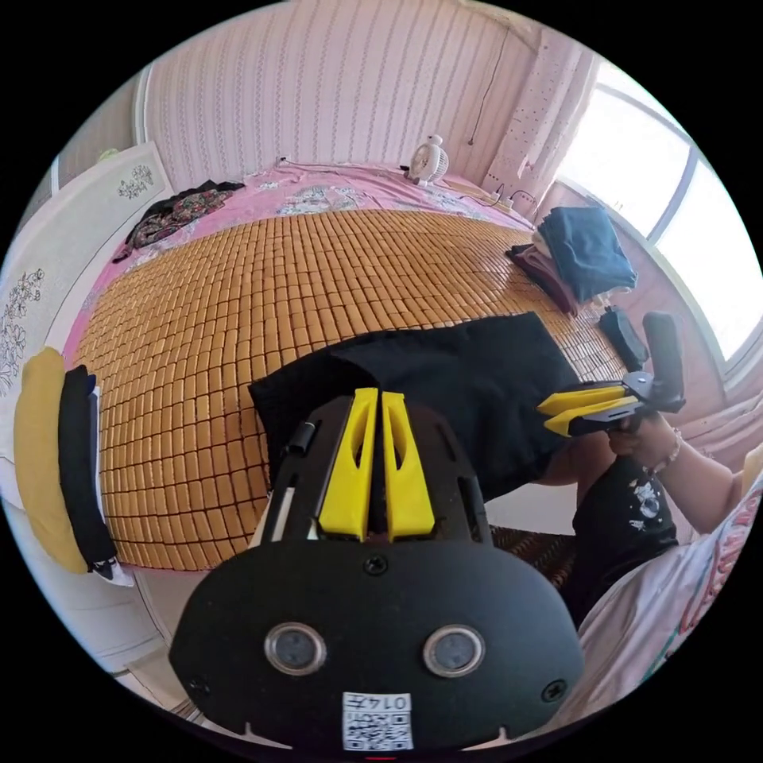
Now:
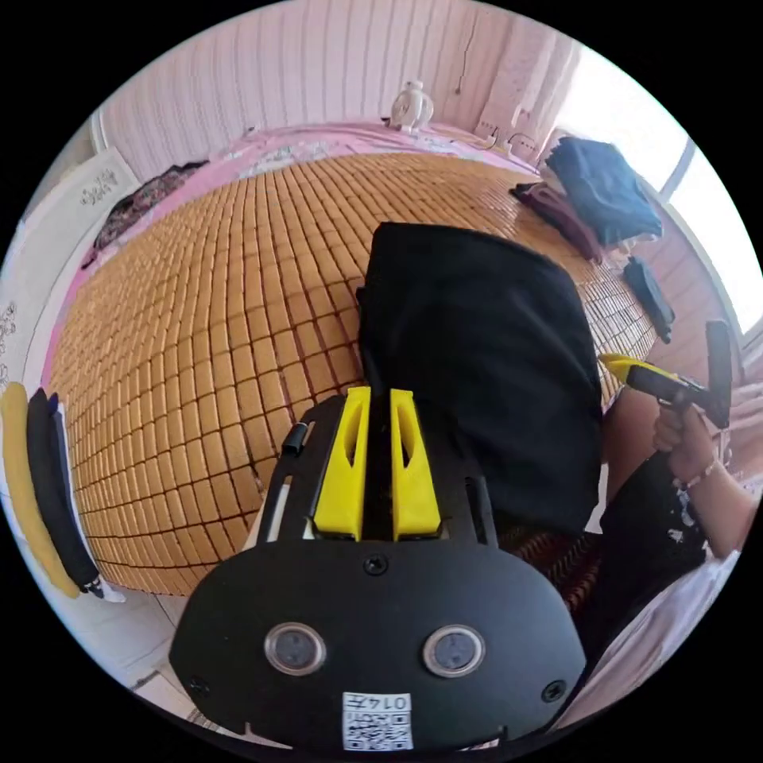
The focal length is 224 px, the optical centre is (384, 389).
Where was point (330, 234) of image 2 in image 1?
[368, 290]
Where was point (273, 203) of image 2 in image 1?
[317, 249]
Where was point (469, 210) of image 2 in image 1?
[470, 273]
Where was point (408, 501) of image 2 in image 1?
moved
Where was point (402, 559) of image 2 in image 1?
on the gripper
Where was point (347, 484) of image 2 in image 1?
moved
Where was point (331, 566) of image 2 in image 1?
on the gripper
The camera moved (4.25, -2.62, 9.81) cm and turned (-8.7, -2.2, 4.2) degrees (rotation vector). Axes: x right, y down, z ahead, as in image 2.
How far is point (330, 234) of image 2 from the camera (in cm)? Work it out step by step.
Match in image 1: (368, 290)
Lens distortion: too large to triangulate
Depth by eye ≈ 25.8 cm
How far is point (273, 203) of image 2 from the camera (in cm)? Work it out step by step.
Match in image 1: (317, 249)
Lens distortion: too large to triangulate
Depth by eye ≈ 28.5 cm
